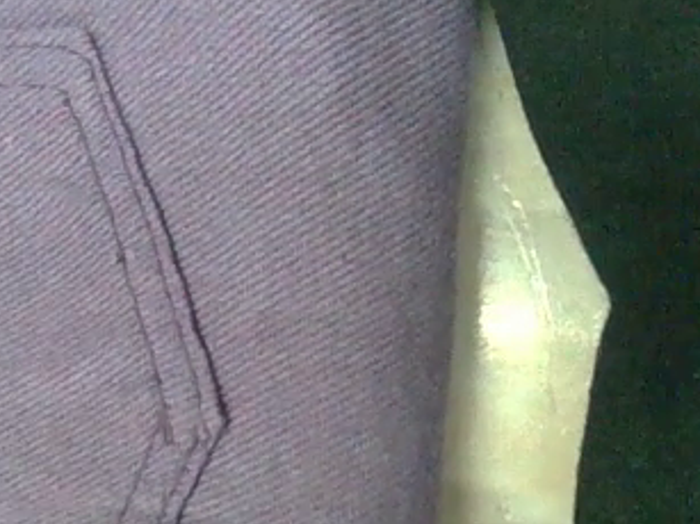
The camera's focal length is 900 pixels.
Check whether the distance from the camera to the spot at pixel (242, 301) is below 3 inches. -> No.
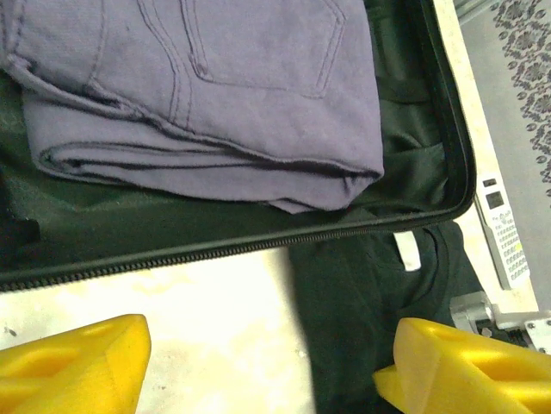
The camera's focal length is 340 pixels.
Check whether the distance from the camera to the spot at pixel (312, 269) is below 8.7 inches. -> No.
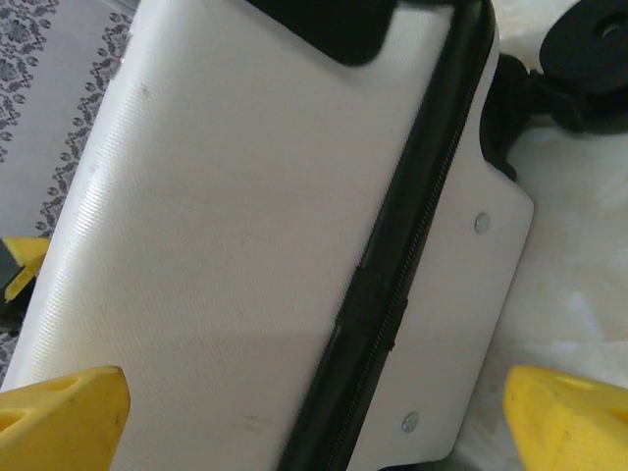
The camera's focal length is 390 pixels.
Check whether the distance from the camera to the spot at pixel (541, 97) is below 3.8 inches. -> No.
